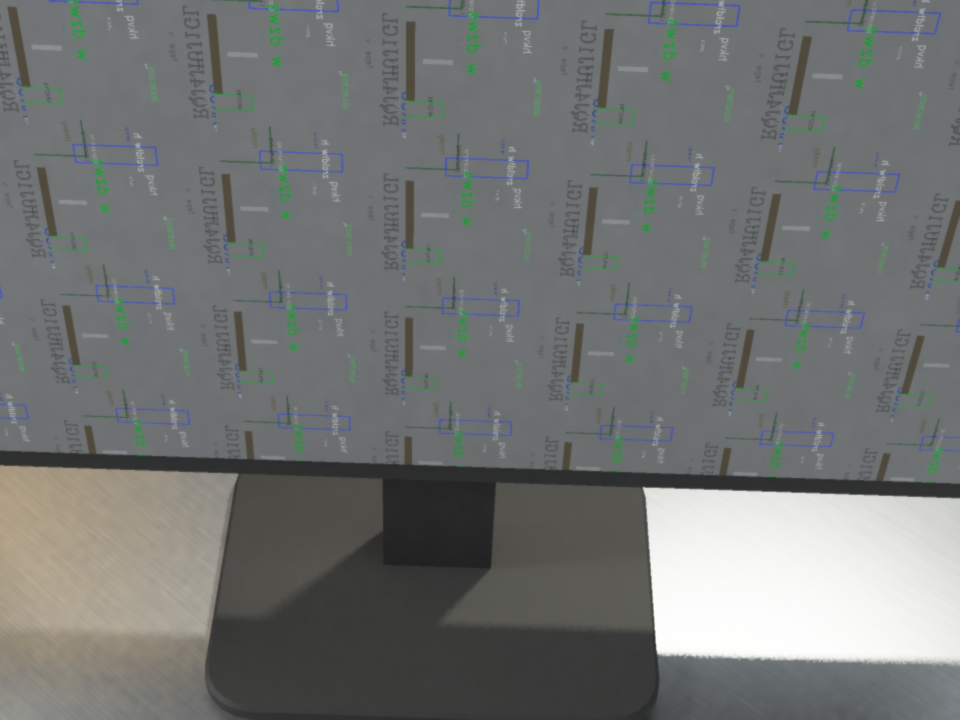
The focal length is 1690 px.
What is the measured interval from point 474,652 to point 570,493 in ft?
0.385

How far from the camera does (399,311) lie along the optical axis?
0.729 metres

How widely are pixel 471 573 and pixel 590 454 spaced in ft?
0.364

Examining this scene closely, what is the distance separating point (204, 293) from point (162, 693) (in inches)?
8.33

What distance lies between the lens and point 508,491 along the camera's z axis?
901mm

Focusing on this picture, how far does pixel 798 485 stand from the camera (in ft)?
2.628

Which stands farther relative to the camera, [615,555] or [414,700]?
[615,555]

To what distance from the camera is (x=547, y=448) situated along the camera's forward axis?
78.6cm

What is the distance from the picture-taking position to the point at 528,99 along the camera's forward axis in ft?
2.139

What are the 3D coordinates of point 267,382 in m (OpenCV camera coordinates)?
(-0.096, 0.010, 0.759)

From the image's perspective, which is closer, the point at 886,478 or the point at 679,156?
the point at 679,156

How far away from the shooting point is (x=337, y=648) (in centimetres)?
82.2

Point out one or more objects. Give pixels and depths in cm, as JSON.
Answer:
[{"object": "monitor", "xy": [475, 307], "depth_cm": 72.6}]

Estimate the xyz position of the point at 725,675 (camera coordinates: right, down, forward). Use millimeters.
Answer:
(121, 155, 830)

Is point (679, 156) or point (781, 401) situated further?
point (781, 401)

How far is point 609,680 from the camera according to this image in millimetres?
813

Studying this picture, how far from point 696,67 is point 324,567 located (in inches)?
13.67

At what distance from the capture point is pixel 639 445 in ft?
2.570
